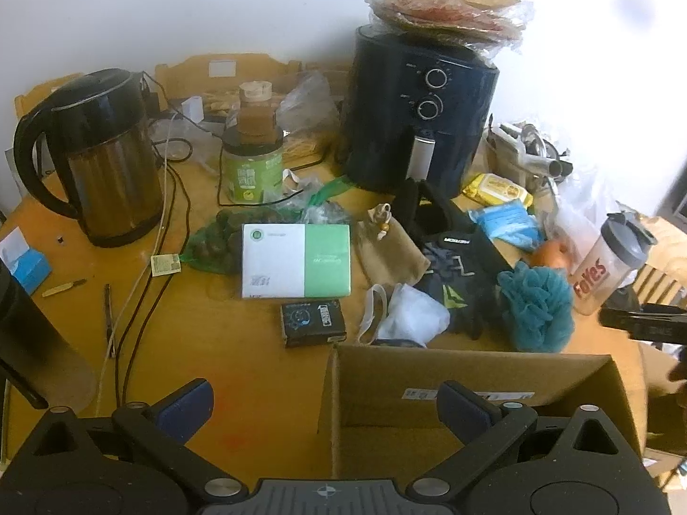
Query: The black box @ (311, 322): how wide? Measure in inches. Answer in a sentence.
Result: To grasp the black box @ (311, 322), the gripper must open about 2.8 inches.
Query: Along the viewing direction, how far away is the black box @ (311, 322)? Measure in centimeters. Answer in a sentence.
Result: The range from the camera to the black box @ (311, 322) is 39.6 centimeters.
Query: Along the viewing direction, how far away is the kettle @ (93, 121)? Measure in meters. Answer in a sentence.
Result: The kettle @ (93, 121) is at a depth of 0.324 meters.
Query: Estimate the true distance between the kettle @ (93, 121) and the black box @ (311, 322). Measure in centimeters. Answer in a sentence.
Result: The Euclidean distance from the kettle @ (93, 121) to the black box @ (311, 322) measures 37.4 centimeters.
